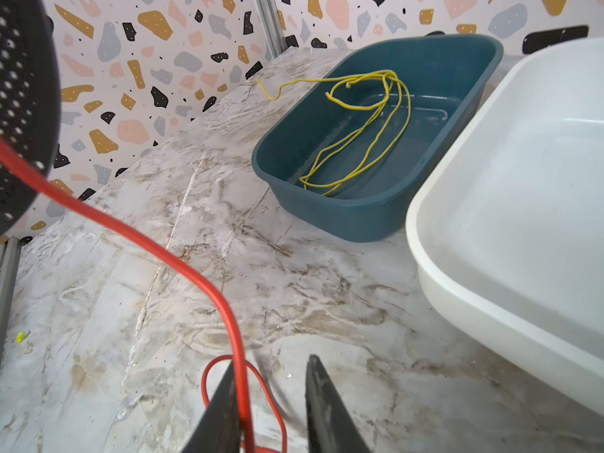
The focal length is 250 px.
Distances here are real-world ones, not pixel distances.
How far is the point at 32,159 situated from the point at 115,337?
0.22m

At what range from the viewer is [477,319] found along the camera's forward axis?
0.14 meters

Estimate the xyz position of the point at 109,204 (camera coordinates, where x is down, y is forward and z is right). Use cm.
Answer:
(-3.7, 42.3, -34.9)

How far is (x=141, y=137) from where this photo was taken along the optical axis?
21.39 inches

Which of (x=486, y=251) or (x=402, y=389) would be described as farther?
(x=486, y=251)

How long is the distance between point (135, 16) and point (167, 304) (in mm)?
531

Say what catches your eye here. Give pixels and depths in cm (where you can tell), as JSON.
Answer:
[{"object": "cable", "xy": [150, 245]}, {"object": "white bin", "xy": [467, 235], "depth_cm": 21.9}]

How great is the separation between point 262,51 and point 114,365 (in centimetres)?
69.3

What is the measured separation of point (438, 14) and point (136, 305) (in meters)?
0.55

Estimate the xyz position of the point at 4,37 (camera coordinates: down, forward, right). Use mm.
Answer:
(-65, 80, -108)

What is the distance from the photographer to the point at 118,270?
31.2cm

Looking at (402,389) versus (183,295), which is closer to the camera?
(402,389)

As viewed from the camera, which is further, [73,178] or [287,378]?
[73,178]

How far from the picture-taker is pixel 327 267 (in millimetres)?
237

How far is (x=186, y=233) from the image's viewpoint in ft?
1.04

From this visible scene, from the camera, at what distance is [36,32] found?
8.3 centimetres

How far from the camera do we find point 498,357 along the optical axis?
171 millimetres

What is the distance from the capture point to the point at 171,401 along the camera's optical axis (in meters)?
0.20
